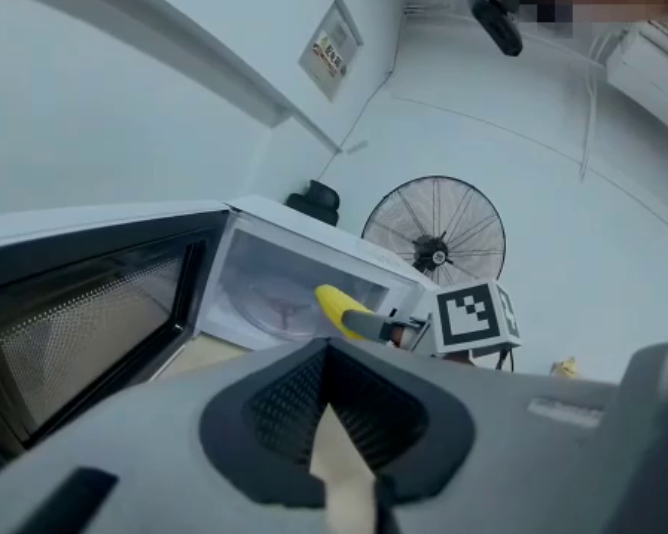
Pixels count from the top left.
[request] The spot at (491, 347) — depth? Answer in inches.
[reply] 7.3 in
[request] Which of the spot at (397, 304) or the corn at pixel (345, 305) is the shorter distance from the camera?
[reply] the corn at pixel (345, 305)
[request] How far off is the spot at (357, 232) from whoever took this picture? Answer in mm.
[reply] 1744 mm
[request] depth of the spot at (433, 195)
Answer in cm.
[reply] 102.7 cm
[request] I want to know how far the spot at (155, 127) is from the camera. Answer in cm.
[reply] 66.2 cm
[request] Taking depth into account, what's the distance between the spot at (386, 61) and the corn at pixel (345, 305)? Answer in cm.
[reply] 214.1 cm
